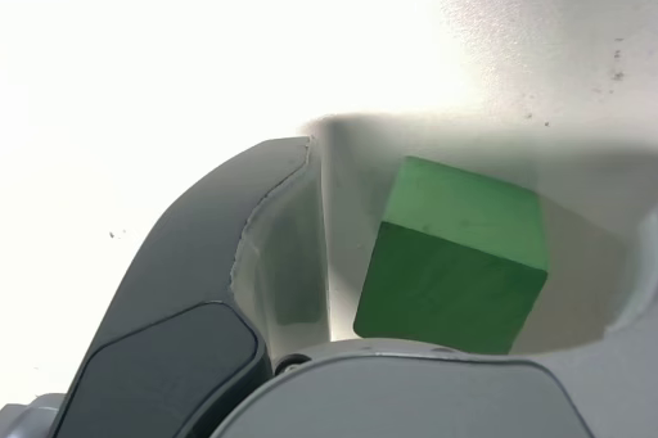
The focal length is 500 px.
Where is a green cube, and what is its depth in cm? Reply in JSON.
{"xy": [458, 257], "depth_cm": 11.8}
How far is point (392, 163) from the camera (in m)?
0.157
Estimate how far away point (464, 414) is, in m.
0.053
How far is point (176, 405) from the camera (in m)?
0.063
